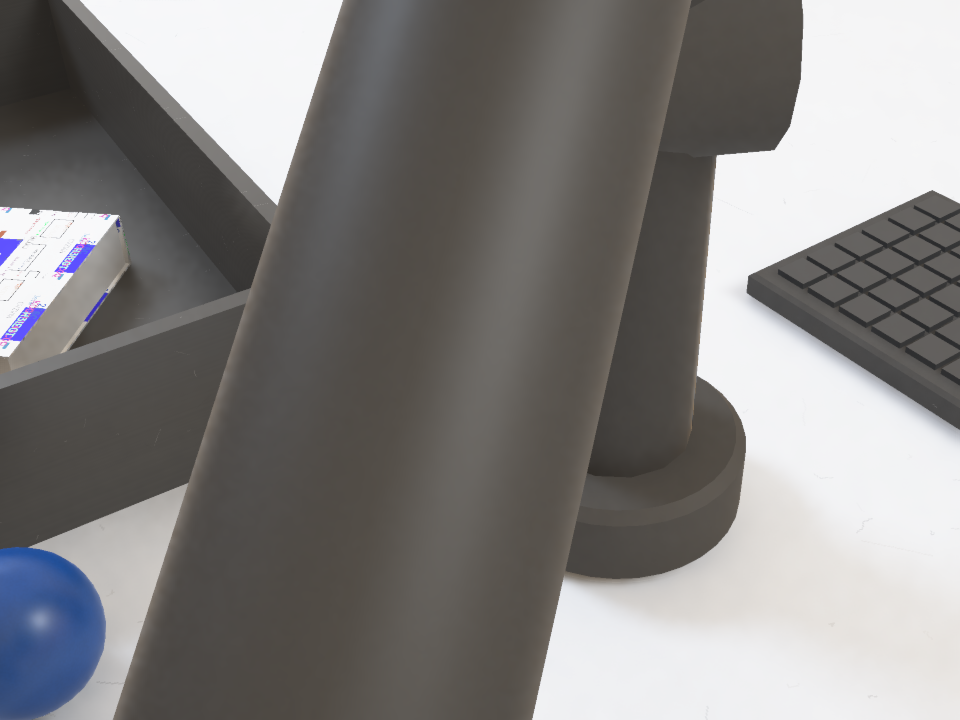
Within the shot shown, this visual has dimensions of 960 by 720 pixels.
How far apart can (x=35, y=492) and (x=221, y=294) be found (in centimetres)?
16.7

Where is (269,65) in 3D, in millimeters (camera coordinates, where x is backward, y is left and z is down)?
(-830, 140, -195)

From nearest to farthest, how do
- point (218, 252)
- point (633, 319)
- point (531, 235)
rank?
1. point (531, 235)
2. point (633, 319)
3. point (218, 252)

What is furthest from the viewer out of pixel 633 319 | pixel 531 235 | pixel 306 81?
pixel 306 81

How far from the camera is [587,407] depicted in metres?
0.187

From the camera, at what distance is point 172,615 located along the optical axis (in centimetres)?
16.8

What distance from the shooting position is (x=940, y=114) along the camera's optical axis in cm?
74.3

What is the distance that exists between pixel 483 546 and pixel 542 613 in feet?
0.057

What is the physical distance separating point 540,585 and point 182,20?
80.1cm

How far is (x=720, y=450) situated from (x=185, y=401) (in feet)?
0.678

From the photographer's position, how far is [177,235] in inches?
25.93

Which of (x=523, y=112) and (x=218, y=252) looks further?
(x=218, y=252)

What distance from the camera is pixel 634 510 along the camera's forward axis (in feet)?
1.448

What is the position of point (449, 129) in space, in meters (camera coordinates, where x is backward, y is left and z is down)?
(-0.180, 0.004, -0.033)

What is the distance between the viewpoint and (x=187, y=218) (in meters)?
0.651

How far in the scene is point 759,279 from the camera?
59.1cm

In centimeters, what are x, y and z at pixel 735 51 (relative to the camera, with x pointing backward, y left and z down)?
(-34.9, -7.1, -8.6)

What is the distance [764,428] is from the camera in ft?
1.726

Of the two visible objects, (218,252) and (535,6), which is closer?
(535,6)

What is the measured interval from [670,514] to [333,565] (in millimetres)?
296

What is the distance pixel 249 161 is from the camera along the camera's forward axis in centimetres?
72.6

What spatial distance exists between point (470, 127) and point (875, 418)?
392 millimetres

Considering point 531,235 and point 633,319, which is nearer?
point 531,235
